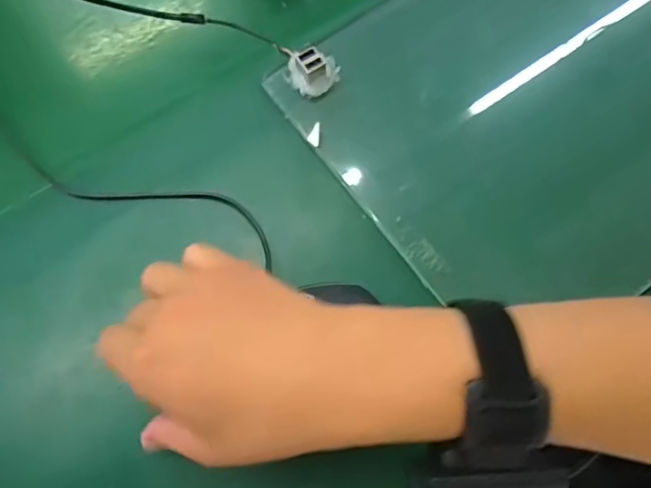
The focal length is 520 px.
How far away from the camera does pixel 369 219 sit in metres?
0.354

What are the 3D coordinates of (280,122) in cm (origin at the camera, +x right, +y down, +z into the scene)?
(-3.3, -8.7, 37.7)

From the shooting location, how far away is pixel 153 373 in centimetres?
23.8

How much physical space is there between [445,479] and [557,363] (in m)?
0.078

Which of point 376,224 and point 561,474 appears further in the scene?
point 376,224

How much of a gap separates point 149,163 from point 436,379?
0.245 m

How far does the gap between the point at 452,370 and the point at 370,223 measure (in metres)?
0.150

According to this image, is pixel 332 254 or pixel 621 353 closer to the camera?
pixel 621 353

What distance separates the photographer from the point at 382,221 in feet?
1.146

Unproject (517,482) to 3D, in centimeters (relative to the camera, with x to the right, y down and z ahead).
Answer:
(9.0, 11.1, 24.4)

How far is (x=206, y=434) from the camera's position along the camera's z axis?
24.3 cm

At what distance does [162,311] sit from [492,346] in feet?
0.497

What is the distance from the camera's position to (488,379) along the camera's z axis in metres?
0.216

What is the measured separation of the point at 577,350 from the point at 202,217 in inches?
9.87

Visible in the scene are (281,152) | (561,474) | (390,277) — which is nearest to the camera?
(561,474)

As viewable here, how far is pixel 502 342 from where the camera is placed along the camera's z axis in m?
0.225

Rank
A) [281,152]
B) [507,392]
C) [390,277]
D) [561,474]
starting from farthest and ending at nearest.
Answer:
[281,152], [390,277], [561,474], [507,392]

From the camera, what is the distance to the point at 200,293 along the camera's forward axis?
0.253 meters

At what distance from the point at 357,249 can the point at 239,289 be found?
11.5 centimetres

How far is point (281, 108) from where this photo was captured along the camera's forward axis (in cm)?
37.7

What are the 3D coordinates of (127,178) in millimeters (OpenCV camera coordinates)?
(-136, -45, 359)

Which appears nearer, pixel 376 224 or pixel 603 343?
pixel 603 343

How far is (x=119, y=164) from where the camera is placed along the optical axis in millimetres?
357
